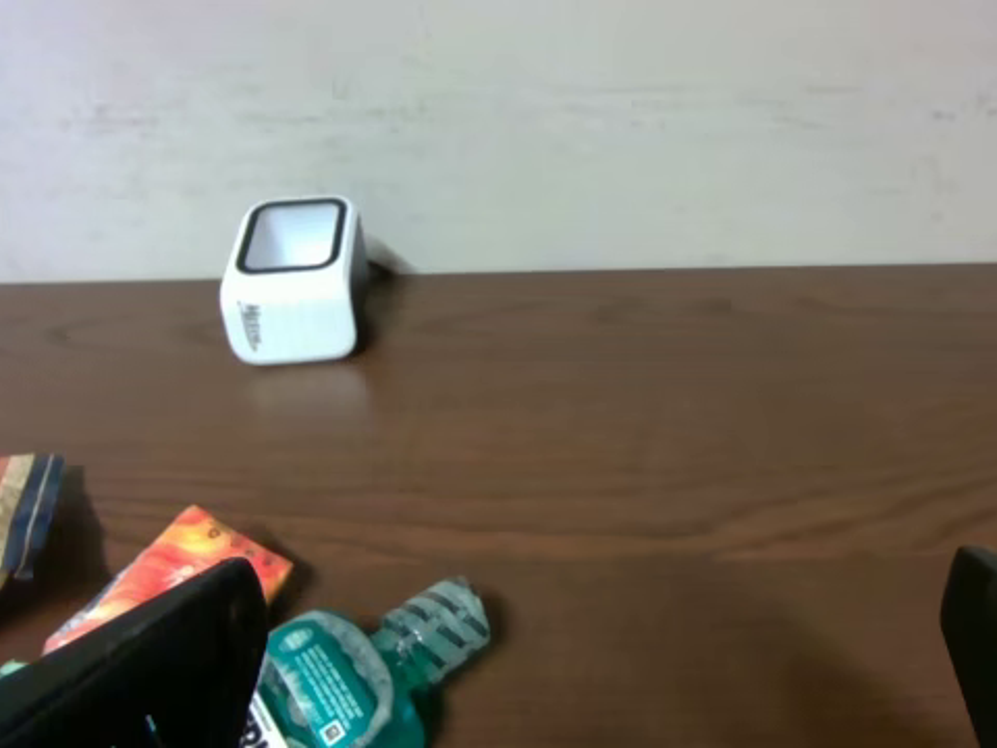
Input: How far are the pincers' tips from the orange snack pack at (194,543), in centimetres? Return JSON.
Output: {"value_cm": 24.6}
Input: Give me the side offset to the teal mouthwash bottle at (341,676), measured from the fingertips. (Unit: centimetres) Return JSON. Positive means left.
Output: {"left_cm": 8.4}
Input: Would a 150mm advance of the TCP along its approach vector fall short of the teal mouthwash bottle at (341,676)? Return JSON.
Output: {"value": false}
